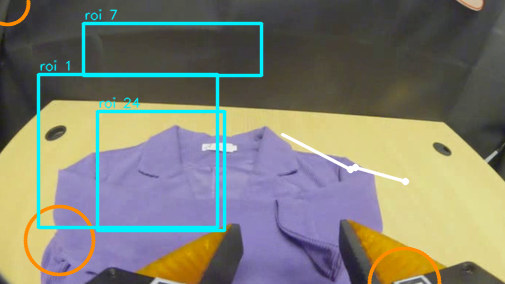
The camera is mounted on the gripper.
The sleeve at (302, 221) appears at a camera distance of 24 cm.
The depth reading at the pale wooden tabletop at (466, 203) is 25 cm.
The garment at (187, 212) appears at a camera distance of 25 cm.
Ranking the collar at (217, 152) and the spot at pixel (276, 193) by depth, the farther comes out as the collar at (217, 152).
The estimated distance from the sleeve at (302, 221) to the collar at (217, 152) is 18 cm.
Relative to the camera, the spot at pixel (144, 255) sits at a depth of 19 cm.
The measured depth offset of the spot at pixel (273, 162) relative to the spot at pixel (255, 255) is 12 cm.
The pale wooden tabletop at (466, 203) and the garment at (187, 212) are 42 cm apart.
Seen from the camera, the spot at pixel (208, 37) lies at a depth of 43 cm.
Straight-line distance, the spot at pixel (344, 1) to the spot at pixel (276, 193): 41 cm.
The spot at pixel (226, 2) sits 38 cm from the camera.
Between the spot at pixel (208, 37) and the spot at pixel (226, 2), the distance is 9 cm.
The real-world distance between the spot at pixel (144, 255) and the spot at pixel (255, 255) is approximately 11 cm.
